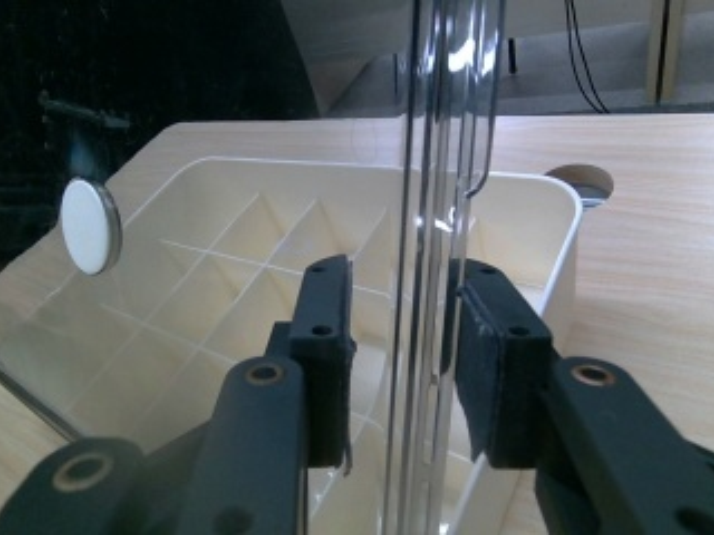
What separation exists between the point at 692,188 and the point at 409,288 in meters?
0.29

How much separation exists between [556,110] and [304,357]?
155.0cm

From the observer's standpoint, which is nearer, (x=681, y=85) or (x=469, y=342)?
(x=469, y=342)

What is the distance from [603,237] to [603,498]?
0.27 metres

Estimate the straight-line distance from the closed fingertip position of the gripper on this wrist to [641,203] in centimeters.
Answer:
25.1

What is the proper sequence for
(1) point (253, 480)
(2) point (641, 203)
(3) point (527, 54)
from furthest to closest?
1. (3) point (527, 54)
2. (2) point (641, 203)
3. (1) point (253, 480)

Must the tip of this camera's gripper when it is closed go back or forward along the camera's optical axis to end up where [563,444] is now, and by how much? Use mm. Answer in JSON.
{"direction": "back", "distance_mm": 45}

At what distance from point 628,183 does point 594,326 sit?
0.374 feet

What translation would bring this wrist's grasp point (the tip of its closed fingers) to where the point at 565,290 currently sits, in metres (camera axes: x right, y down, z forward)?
(0.086, 0.004, 0.107)

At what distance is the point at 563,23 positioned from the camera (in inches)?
49.23

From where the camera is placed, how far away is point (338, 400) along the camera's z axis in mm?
74

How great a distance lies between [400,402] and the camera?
3.33 inches

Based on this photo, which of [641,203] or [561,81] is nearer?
[641,203]

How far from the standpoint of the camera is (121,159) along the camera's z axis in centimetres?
18.7

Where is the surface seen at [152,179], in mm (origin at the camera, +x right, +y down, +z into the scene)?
(-77, -33, 182)

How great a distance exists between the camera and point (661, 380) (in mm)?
222

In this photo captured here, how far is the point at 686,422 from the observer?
0.21m

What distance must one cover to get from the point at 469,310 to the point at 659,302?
0.707 ft

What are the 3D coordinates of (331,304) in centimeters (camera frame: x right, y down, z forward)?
(-0.4, 0.6, 8.0)

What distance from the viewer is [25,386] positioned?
25.3 cm

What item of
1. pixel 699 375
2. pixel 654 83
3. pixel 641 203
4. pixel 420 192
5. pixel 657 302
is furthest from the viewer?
pixel 654 83

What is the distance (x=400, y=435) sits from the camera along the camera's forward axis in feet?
0.28

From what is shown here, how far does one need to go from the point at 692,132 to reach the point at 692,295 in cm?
13.8

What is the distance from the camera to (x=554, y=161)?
13.67 inches

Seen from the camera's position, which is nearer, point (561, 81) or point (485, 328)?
point (485, 328)

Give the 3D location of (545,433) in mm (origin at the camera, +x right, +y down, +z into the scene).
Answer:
(28, 25, 72)

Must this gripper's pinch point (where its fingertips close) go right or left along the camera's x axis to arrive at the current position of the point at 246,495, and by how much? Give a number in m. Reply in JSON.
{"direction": "left", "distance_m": 0.019}
